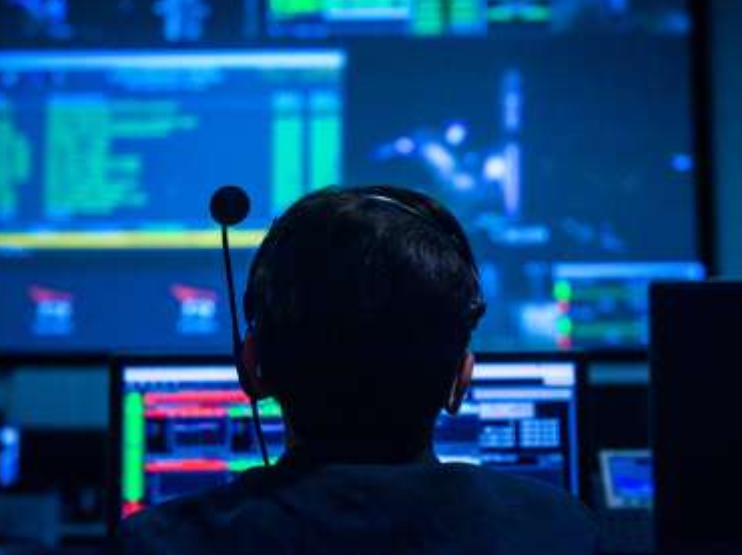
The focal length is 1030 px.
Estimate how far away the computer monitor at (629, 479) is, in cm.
162.4
